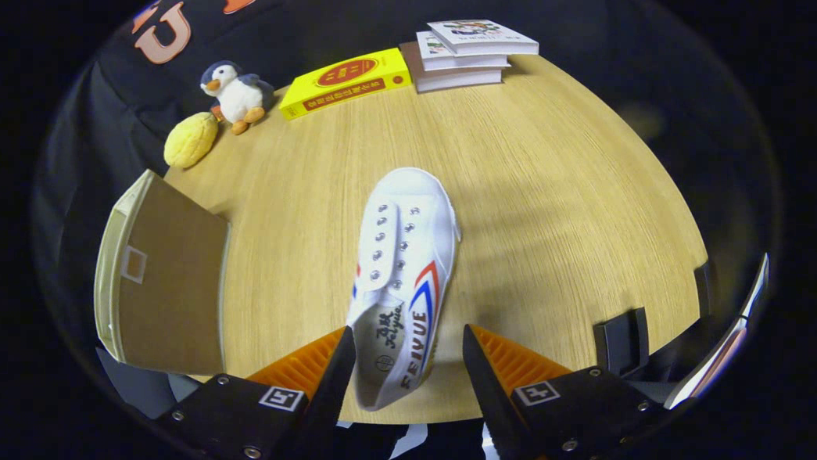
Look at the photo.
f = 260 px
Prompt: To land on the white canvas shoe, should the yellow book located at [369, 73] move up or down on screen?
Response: Down

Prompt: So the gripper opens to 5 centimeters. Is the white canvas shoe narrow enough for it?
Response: No

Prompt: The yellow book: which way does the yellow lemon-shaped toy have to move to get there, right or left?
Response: Right

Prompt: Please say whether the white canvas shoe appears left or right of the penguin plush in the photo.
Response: Right

